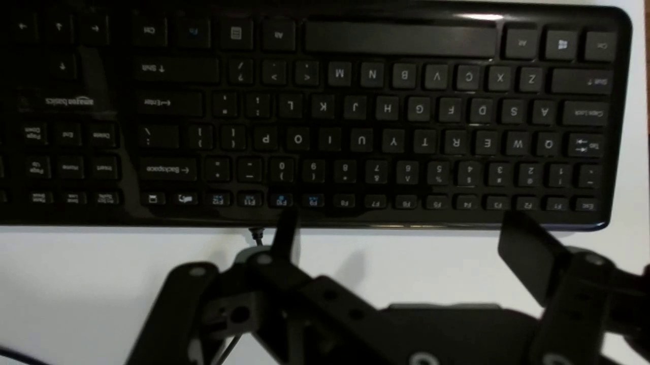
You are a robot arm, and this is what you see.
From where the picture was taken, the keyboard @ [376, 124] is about 8.7 inches away.
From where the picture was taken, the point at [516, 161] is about 9.0 inches away.
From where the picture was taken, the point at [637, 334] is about 4.5 inches away.
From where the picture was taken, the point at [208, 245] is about 9.9 inches away.
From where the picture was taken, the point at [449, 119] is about 8.7 inches away.
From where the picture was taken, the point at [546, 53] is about 8.5 inches away.
